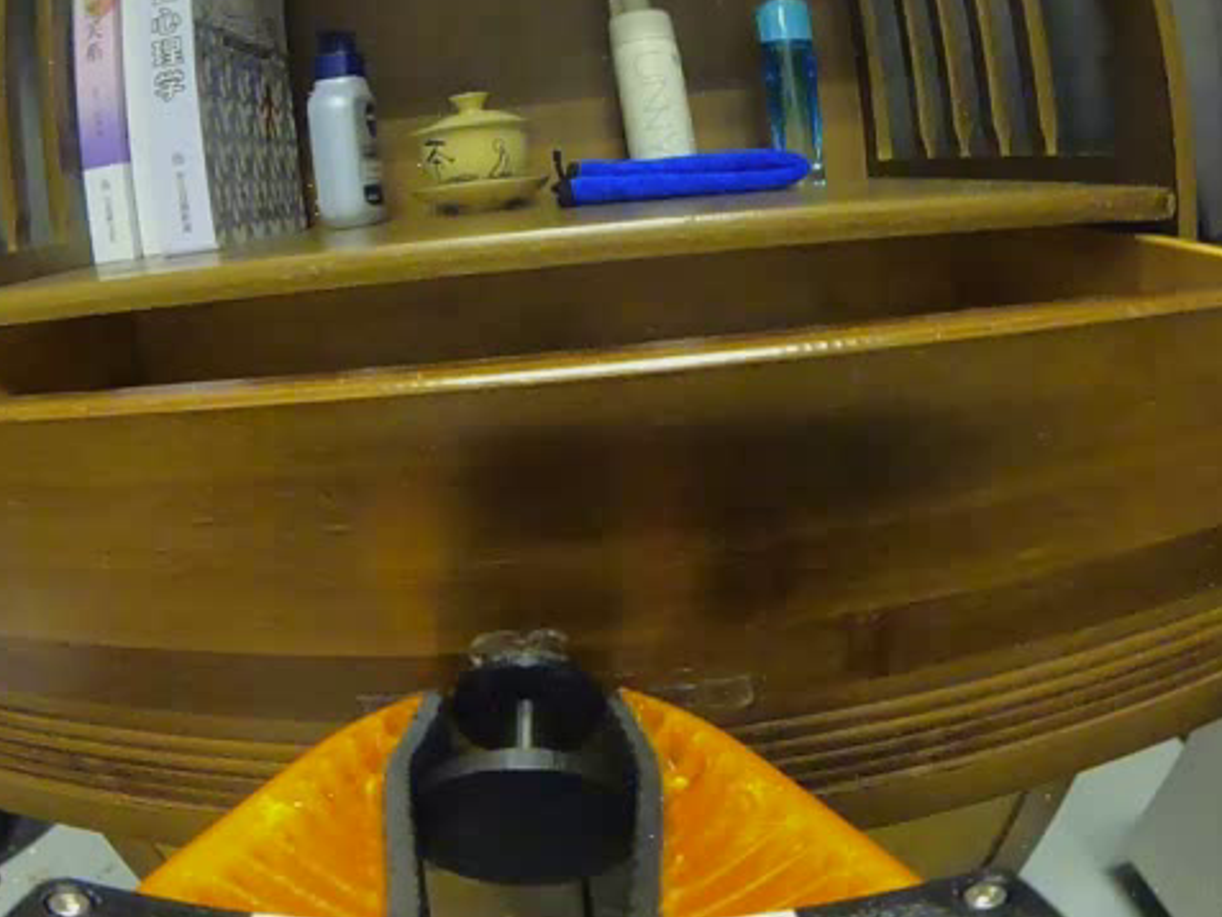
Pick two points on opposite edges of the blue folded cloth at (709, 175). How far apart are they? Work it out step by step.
Physical size ≈ 13.9 cm
Edge pixels: (561, 186), (809, 169)
Size in pixels = √((809 − 561)² + (186 − 169)²) = 249 px
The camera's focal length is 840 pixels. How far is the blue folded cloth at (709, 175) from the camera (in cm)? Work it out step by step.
Distance from the camera = focal length × physical size ÷ size in pixels = 840 × 13.9 ÷ 249 = 46.9 cm
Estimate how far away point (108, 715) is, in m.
0.159
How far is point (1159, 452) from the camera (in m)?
0.137
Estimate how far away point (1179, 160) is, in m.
0.246
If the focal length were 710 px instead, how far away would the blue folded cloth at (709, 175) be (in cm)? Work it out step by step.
Distance from the camera = focal length × physical size ÷ size in pixels = 710 × 13.9 ÷ 249 = 39.6 cm
